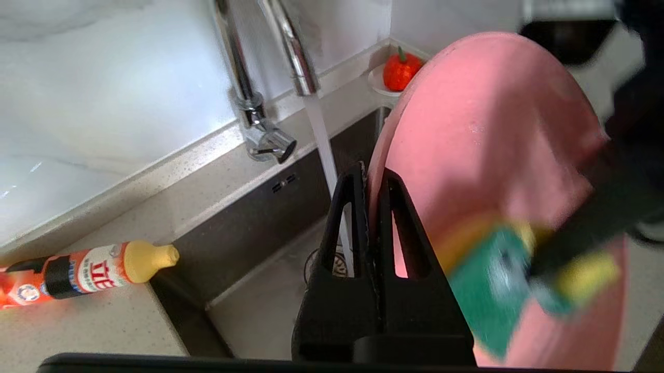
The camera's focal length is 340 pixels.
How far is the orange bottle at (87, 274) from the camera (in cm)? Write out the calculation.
Physical span ≈ 5.1 cm
Opposite edges: (83, 249), (91, 293)
Span in pixels = √((91 − 83)² + (293 − 249)²) = 45 px
Distance = focal length × physical span / span in pixels = 340 × 5.1 / 45 = 38.5 cm
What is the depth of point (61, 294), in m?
0.38
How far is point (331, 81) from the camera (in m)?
0.58
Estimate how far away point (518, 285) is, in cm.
16.4
